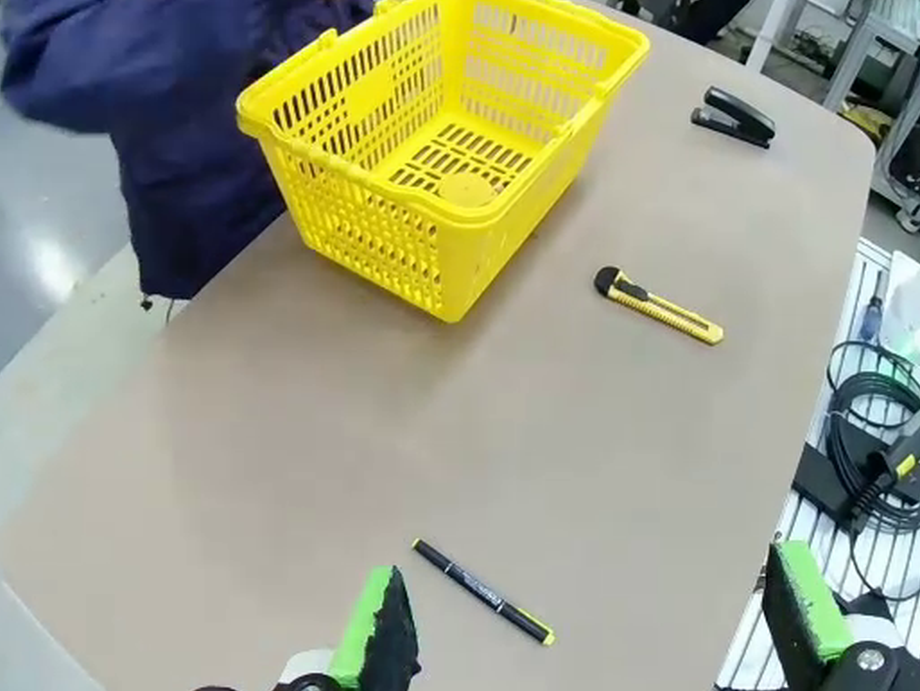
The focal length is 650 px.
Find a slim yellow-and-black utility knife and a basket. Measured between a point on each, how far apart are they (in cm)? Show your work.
Slim yellow-and-black utility knife: at (610, 282), depth ≈ 66.5 cm
Basket: at (424, 131), depth ≈ 73.9 cm
Difference across the image ≈ 28.9 cm
Depth difference = 73.9 − 66.5 = 7.4 cm
Total distance = √(difference across the image² + depth difference²) = √(28.9² + 7.4²) = 29.8 cm
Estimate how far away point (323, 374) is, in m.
0.569
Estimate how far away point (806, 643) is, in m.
0.102
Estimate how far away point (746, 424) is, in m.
0.615
